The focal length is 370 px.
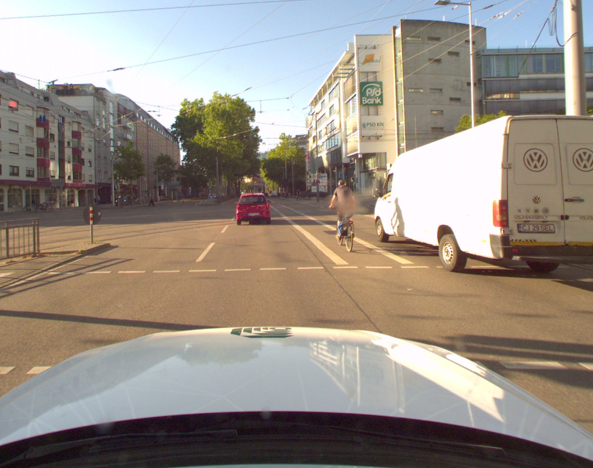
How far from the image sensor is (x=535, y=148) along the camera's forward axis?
5.57 meters

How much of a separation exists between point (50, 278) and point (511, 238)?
24.4 ft

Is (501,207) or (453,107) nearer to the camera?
(501,207)

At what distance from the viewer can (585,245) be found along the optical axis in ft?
18.8

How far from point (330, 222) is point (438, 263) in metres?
9.33

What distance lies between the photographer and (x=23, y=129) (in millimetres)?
43526

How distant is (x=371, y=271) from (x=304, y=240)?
13.7 ft

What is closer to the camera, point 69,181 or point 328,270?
point 328,270

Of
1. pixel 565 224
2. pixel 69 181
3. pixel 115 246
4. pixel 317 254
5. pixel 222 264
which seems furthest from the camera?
pixel 69 181

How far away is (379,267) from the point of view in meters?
7.24

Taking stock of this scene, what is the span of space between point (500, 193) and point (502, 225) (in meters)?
0.46

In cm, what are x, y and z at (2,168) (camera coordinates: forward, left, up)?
(3992, 3505, 756)

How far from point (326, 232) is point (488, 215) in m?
7.44

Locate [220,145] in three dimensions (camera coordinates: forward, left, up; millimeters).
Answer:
(52946, 11394, 12981)

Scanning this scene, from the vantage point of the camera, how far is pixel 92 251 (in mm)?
9084

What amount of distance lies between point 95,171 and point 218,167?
2996 centimetres

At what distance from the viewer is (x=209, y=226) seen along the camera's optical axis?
16.2 meters

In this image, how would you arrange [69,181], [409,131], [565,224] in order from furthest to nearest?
[69,181] → [409,131] → [565,224]

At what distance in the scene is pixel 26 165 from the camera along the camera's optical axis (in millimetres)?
44542

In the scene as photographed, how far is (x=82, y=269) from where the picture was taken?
6958 millimetres

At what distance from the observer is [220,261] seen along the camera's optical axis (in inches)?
307

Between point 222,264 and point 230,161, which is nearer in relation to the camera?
point 222,264

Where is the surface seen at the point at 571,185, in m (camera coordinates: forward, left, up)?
(5.68, -3.84, 0.71)
